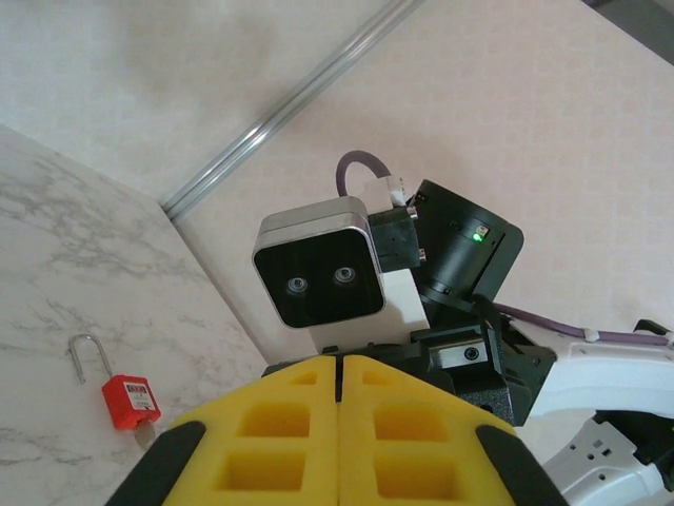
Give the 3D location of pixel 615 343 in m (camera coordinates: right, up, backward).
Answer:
(0.224, -0.073, -0.327)

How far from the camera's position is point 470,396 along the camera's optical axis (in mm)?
166

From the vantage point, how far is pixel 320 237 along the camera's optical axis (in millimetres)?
138

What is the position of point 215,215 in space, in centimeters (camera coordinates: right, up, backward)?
(-26.9, 8.0, -92.3)

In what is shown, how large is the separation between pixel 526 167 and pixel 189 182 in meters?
0.708

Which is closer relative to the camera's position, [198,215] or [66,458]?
[66,458]

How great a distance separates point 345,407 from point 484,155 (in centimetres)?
82.3

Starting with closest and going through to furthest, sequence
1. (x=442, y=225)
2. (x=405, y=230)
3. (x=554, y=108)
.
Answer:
(x=405, y=230) → (x=442, y=225) → (x=554, y=108)

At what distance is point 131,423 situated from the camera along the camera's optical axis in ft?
1.208

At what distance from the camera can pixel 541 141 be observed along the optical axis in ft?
2.592

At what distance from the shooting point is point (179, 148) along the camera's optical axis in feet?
2.712

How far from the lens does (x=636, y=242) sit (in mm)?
719

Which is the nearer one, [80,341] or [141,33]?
[80,341]

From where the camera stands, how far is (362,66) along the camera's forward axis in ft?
2.990

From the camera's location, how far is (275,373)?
82 millimetres

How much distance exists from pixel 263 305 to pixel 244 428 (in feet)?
2.620

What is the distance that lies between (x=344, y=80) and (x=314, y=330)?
0.846 m

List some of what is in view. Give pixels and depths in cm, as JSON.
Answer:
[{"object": "small red padlock", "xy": [129, 401], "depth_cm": 36.9}]
